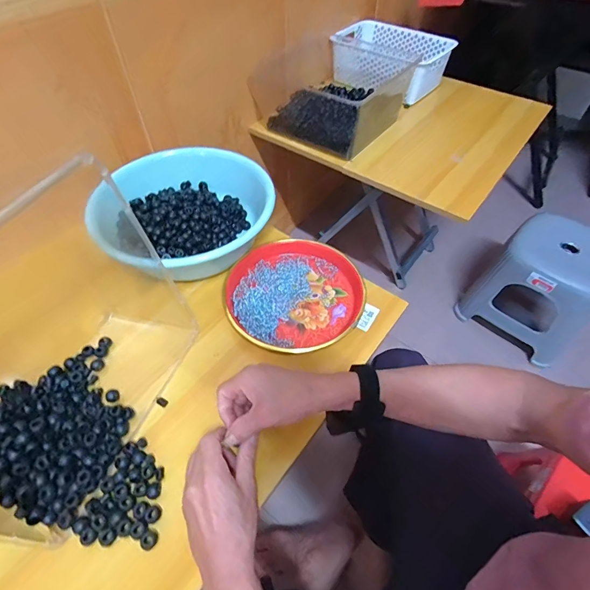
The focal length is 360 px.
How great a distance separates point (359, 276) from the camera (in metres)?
0.59

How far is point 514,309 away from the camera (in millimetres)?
1118

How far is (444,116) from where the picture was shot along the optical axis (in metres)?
1.07

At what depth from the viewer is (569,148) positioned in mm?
1383

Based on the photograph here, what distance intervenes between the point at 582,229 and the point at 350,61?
70.8 cm

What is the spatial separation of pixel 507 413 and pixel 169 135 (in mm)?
741

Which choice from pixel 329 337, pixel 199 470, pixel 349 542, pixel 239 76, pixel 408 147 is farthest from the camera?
pixel 408 147

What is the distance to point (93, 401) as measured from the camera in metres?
0.47

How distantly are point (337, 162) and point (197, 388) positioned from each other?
58.4 cm

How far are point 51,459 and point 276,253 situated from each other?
0.42 meters

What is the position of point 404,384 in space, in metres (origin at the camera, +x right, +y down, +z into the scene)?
(0.122, 0.100, 0.402)

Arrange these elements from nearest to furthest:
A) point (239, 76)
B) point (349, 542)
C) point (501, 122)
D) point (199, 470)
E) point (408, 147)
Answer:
1. point (199, 470)
2. point (349, 542)
3. point (239, 76)
4. point (501, 122)
5. point (408, 147)

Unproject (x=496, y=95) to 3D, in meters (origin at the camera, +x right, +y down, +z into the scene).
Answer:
(0.533, -0.529, 0.956)

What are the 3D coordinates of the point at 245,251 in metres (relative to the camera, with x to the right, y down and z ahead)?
(-0.087, -0.077, 0.632)

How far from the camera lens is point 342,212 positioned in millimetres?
1363

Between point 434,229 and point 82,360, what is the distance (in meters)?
1.12

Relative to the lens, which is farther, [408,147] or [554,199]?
[554,199]

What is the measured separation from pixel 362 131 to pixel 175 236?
59.4 centimetres

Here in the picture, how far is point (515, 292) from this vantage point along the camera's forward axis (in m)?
1.09

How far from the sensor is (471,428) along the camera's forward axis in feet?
1.28

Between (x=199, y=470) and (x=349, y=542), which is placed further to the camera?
(x=349, y=542)

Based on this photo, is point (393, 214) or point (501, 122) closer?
point (501, 122)

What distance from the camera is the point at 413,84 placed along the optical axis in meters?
0.89
